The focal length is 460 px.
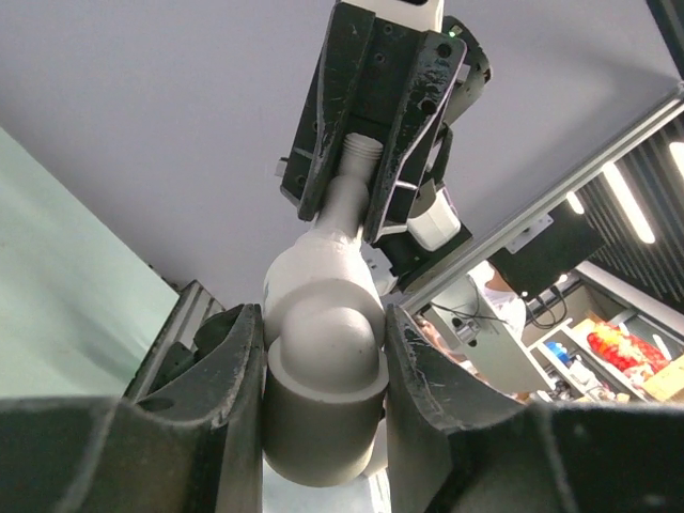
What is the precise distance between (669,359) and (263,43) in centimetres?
454.4

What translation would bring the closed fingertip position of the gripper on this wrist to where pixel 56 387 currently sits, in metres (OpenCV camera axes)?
(-0.281, 0.112, 0.302)

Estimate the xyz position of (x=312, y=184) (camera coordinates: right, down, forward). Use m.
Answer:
(-0.012, -0.029, 0.185)

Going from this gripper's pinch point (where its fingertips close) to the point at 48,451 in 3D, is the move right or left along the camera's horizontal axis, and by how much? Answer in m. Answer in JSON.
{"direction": "left", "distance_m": 0.019}

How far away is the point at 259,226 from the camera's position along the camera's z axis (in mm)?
841

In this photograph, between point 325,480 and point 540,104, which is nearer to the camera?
point 325,480

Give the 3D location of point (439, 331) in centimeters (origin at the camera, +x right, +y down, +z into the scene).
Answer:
(23.4, 18.1, 110.1)

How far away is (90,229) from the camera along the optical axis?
2.252ft

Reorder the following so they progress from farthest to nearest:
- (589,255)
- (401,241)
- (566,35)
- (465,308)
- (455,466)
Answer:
(465,308), (589,255), (566,35), (401,241), (455,466)

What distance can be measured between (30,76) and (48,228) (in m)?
0.29

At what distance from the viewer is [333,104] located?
21.4 centimetres

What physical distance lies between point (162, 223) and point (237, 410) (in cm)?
80.7

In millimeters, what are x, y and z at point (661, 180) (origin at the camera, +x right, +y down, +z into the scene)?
(2330, -558, 3328)

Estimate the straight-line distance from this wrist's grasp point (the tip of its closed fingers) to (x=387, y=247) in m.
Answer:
0.48

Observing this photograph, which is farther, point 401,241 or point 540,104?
point 540,104

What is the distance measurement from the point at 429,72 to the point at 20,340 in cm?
46.1

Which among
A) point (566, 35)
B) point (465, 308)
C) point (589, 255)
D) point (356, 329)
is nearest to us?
point (356, 329)

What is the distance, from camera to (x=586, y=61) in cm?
78.9

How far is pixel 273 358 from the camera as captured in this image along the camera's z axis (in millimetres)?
114

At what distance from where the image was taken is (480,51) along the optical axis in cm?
31.2

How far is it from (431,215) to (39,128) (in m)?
0.67

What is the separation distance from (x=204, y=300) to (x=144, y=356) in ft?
0.80

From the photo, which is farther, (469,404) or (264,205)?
(264,205)

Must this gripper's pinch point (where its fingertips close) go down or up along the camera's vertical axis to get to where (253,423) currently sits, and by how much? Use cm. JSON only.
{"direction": "down", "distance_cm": 1.7}

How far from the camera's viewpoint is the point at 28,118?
74.0cm

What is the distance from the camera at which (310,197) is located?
0.601 ft

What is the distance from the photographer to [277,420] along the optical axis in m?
0.12
